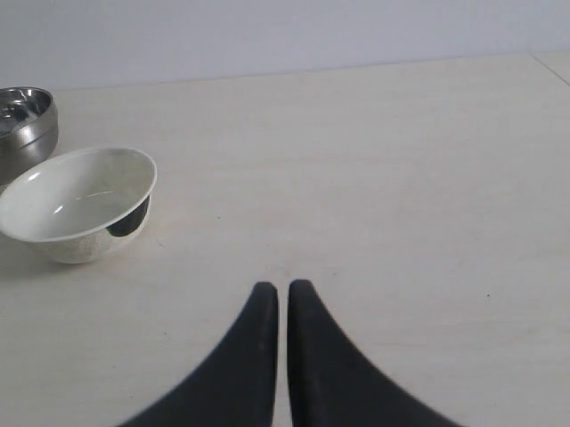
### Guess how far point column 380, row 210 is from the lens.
Point column 380, row 210 sits about 0.401 m away.

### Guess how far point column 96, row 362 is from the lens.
Point column 96, row 362 sits about 0.296 m away.

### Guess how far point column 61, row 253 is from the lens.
Point column 61, row 253 sits about 0.337 m away.

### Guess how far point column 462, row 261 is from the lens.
Point column 462, row 261 sits about 0.345 m away.

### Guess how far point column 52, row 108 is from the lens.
Point column 52, row 108 sits about 0.479 m away.

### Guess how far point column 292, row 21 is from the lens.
Point column 292, row 21 sits about 0.621 m away.

